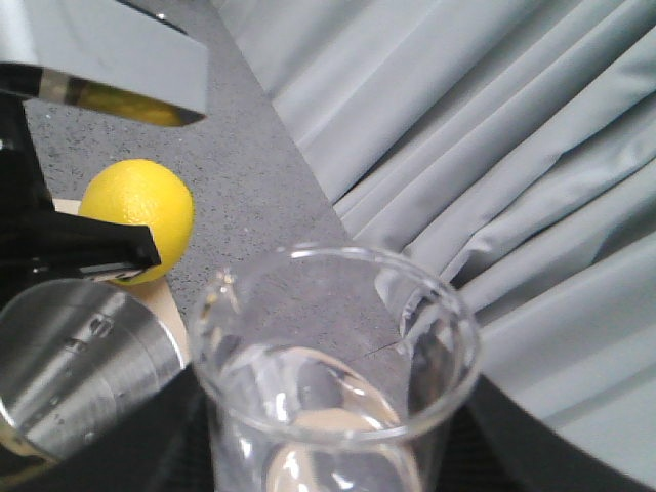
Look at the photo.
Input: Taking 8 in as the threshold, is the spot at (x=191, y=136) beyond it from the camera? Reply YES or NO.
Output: YES
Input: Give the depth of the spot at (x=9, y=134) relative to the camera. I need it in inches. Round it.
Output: Around 6 in.
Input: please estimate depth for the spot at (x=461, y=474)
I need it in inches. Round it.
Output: Roughly 3 in from the viewpoint.
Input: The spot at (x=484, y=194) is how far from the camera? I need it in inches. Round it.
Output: I'd say 21 in.
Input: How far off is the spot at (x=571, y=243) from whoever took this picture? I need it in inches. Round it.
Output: Somewhere near 19 in.
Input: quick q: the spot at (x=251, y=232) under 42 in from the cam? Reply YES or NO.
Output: YES
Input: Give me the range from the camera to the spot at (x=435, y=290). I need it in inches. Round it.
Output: 4 in.
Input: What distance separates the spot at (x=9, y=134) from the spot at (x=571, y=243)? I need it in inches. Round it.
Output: 19 in or so.
